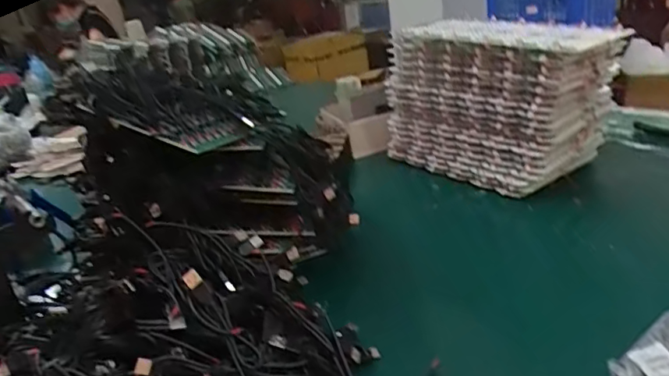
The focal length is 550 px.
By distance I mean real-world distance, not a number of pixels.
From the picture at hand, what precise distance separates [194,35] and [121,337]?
1284 millimetres

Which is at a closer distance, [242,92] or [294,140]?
[294,140]

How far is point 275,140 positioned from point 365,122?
0.41m

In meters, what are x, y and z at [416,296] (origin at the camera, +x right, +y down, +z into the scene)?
(0.115, 0.151, 0.763)

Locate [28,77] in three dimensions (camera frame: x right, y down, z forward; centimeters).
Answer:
(-116.9, -42.1, 211.1)

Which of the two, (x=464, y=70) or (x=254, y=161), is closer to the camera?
(x=254, y=161)

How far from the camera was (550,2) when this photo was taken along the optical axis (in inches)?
88.94

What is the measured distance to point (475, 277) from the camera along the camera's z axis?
2.494 feet

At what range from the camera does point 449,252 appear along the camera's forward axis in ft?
2.59

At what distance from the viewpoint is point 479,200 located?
82.2 centimetres

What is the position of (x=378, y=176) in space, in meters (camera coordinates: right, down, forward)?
(0.082, -0.021, 1.013)

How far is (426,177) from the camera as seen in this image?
93.2cm

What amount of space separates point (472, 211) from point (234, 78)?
397mm

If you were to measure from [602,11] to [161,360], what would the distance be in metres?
2.47

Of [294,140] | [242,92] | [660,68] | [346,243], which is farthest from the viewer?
[660,68]

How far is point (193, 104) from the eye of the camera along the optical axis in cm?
64.3

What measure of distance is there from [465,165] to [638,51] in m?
2.17

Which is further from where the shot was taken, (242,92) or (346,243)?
(346,243)

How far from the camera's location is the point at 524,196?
30.80 inches

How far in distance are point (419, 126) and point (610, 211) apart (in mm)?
320

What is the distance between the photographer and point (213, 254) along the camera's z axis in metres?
0.52

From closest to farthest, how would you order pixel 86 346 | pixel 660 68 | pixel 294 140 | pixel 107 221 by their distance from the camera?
pixel 86 346
pixel 107 221
pixel 294 140
pixel 660 68

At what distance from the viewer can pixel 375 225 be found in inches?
32.75
